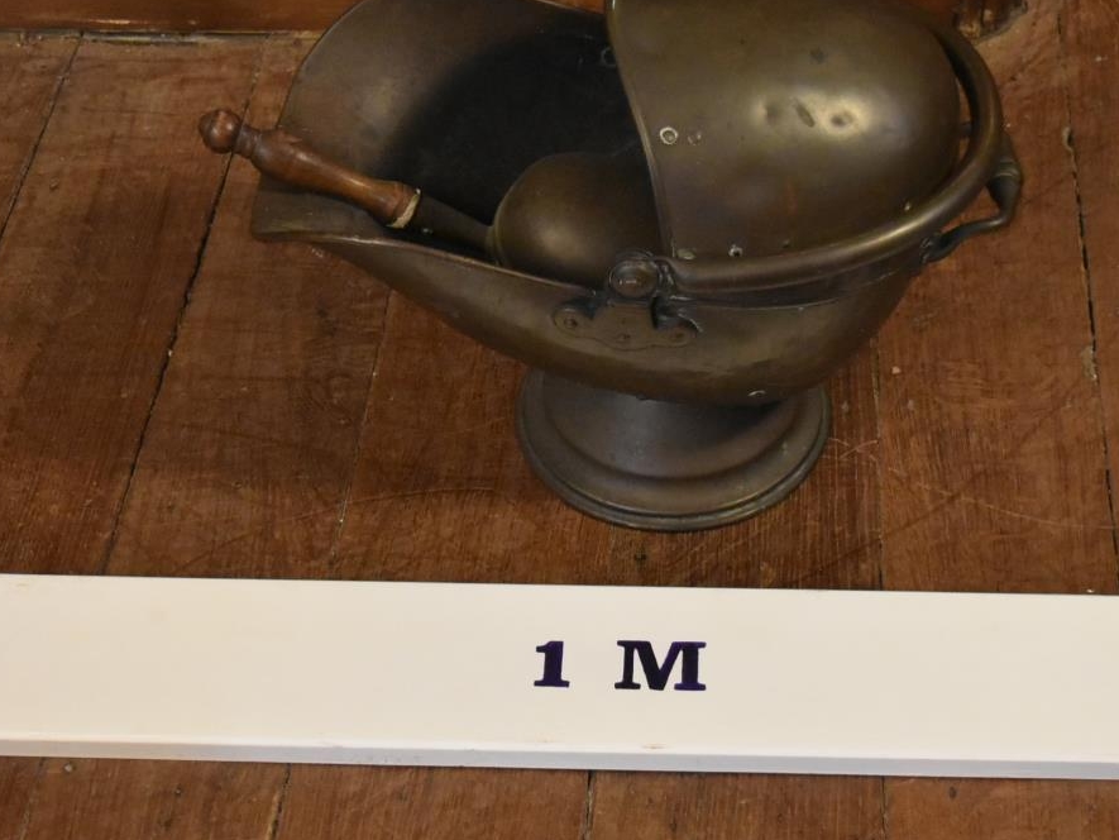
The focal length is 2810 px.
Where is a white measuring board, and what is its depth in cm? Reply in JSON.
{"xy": [613, 677], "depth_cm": 167.7}
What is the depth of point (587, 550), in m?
1.77
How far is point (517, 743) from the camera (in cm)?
165.2
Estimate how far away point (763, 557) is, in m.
1.76
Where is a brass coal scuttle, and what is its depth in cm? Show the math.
Position in the image: (646, 201)
Edge pixels: (207, 144), (1004, 224)
Size in the image = sqrt((1004 - 207)^2 + (224 - 144)^2) = 801 px
True size: about 46.0 cm
Depth = focal length * true size / size in the image = 2810 * 46.0 / 801 = 161.4 cm
